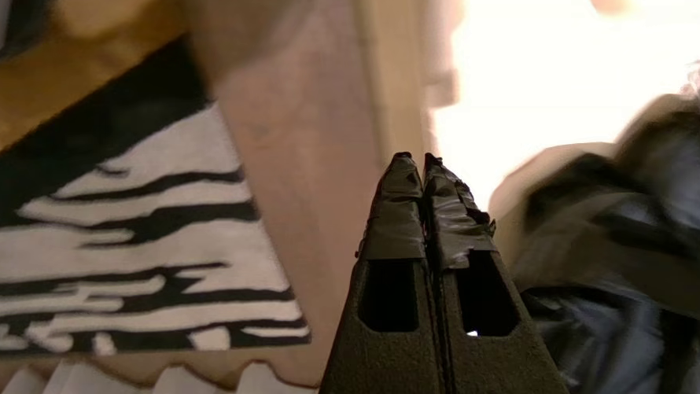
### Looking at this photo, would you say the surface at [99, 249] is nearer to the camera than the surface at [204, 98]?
No.

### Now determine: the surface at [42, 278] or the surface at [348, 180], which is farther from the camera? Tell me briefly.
The surface at [42, 278] lies farther out.

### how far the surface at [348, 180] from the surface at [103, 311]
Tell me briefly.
I'd say 21.6 inches.

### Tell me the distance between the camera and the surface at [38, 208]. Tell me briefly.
The surface at [38, 208] sits about 30.5 inches away.

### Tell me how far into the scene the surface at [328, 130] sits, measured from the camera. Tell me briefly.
Close to 25.7 inches.

